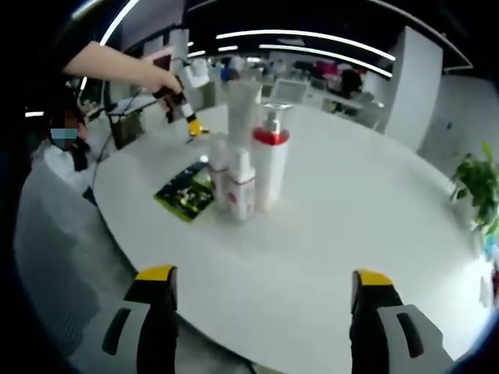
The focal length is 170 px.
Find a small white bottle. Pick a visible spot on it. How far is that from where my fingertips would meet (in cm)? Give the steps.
Where the fingertips would meet: at (273, 262), depth ≈ 12.8 cm
Small white bottle: at (242, 171), depth ≈ 18.8 cm
Ahead = object depth − fingertip depth = 18.8 − 12.8 = 6.0 cm
Right of the fingertips ≈ -3.1 cm
Down from the fingertips ≈ -8.2 cm
Distance = √(ahead² + right² + down²) = √(6.0² + (-3.1)² + (-8.2)²) = 10.6 cm
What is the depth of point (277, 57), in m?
3.260
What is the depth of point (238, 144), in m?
0.219
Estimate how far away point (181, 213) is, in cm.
25.0
